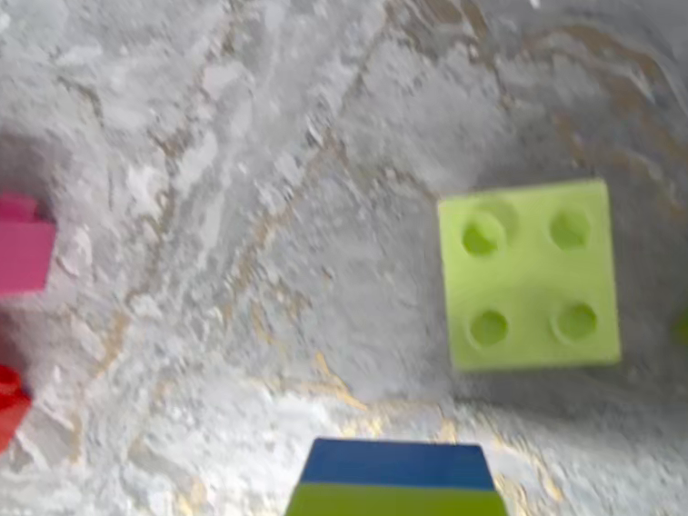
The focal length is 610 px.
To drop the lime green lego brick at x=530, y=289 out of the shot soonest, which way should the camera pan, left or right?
Left
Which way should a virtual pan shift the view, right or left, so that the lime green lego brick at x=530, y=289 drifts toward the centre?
Right
